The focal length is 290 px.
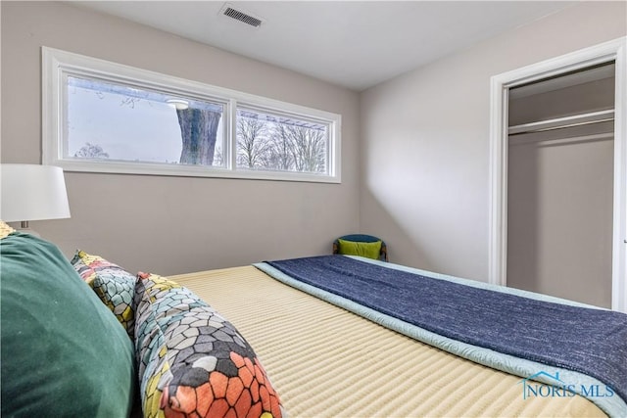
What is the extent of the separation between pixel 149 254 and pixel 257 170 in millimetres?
1218

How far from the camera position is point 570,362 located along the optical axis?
81 cm

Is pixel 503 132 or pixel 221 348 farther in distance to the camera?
pixel 503 132

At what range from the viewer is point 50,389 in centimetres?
38

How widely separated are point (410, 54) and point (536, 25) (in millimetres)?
954

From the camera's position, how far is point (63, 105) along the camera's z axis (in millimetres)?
2096

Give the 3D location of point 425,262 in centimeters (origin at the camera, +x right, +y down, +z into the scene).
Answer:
(116, 56, 301)

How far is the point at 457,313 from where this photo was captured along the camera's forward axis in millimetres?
1225

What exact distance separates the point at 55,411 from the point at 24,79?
2.48m

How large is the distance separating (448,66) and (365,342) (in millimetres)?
2798

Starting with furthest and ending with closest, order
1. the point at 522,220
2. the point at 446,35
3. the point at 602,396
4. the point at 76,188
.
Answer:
1. the point at 522,220
2. the point at 446,35
3. the point at 76,188
4. the point at 602,396

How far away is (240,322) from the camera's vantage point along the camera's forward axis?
1.17 metres

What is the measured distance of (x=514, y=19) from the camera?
2.25m

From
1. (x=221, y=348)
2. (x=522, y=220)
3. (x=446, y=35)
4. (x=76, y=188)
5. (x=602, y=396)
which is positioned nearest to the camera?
(x=221, y=348)

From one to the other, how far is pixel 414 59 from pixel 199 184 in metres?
2.39

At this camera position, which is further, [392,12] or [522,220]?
[522,220]

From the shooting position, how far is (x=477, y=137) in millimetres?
2596

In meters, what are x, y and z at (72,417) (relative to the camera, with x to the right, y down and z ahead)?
(-0.32, 0.28, 0.39)

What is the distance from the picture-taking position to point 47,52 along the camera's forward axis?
199 centimetres

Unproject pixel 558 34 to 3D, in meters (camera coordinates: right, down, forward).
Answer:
(1.81, -1.29, 2.15)

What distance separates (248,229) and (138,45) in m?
1.76

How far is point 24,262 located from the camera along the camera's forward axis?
0.50 metres

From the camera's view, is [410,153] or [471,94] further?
[410,153]
